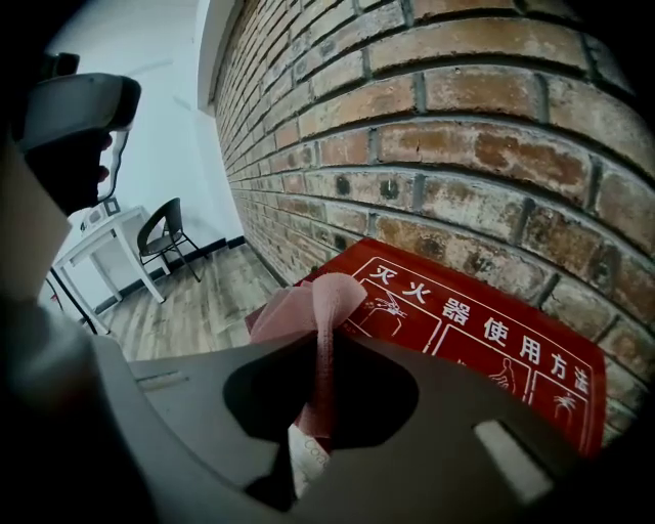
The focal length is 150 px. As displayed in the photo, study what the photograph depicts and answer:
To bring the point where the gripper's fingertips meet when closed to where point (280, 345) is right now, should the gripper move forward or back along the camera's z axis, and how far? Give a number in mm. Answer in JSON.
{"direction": "back", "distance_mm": 32}

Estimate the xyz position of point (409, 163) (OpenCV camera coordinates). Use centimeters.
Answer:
(9.6, -10.9, 15.1)

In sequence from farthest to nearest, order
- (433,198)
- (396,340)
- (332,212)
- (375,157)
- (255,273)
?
(255,273)
(332,212)
(375,157)
(433,198)
(396,340)

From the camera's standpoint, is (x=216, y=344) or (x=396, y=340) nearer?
(x=396, y=340)

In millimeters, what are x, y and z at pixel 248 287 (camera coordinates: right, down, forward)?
(-543, 209, 974)

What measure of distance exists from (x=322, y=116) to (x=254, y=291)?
986 millimetres

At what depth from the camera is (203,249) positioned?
4.677ft

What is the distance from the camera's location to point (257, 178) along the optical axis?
55.8 cm

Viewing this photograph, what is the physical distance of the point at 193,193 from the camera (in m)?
1.152

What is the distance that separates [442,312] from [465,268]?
8.6 centimetres

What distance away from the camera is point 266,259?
1031mm

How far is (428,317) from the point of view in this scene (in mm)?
107

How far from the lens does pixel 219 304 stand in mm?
852

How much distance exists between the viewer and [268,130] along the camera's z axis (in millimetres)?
348

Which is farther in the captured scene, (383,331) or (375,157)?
(375,157)

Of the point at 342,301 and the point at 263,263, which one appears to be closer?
the point at 342,301

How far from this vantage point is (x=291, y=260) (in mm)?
620

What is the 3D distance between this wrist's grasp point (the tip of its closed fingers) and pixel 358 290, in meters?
0.047

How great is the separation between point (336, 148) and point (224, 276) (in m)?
1.267

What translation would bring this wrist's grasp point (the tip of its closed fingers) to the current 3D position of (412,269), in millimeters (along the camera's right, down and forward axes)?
(99, -39, 46)

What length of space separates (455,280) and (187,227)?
6.431ft

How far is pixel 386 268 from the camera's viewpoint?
0.530ft

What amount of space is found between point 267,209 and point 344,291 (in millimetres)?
593

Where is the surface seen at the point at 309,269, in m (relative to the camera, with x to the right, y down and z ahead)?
(-0.060, 0.044, 0.510)

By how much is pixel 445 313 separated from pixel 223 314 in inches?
40.66

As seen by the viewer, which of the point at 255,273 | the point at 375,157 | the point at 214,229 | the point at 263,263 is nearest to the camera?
the point at 375,157

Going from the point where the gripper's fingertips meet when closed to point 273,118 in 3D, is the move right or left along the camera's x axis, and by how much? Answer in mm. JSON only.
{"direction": "left", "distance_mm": 132}
